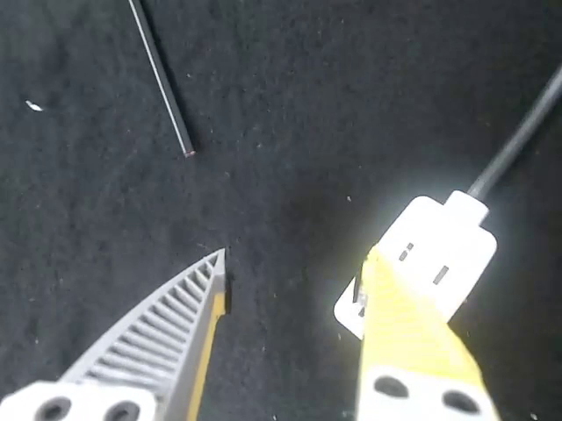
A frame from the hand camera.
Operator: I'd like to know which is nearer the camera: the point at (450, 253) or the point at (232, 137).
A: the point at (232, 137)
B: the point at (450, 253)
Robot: B
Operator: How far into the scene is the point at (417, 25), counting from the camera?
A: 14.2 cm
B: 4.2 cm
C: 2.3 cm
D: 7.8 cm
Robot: A
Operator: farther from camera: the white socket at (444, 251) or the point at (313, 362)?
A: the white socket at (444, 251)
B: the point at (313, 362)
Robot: B
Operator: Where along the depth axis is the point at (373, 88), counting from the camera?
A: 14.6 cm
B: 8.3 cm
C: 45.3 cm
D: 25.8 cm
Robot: A
